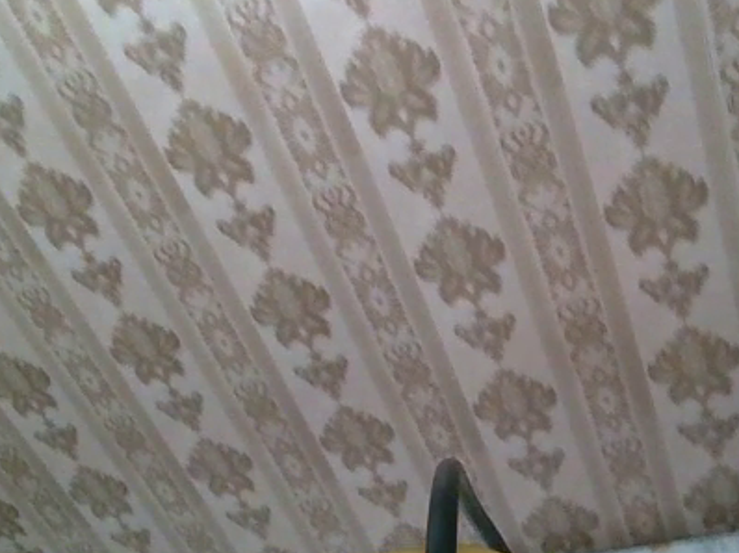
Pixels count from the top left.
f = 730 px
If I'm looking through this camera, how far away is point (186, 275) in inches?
Roughly 23.0 in.

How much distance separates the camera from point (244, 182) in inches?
Around 21.1 in.

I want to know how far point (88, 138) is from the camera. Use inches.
Roughly 21.5 in from the viewpoint.

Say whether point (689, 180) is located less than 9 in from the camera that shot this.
No.

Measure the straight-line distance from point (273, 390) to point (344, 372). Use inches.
It's about 2.7 in.

